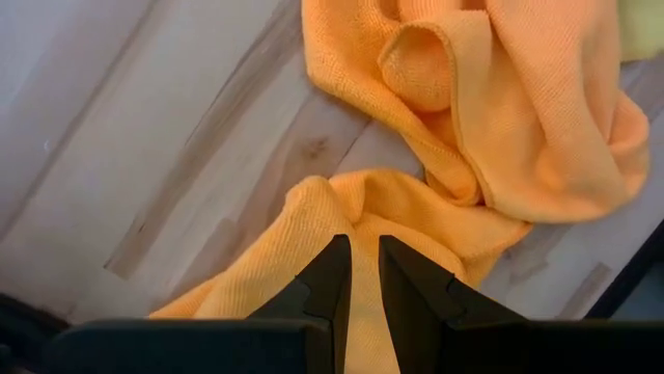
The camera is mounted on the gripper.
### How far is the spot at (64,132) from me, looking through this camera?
19.1 cm from the camera.

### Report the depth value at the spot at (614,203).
Somewhere near 21.5 cm.

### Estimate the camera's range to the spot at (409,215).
Its depth is about 21.5 cm.

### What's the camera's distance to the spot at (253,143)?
Roughly 20.6 cm from the viewpoint.

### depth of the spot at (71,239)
Depth: 20.2 cm.

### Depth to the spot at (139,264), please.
Around 21.1 cm.

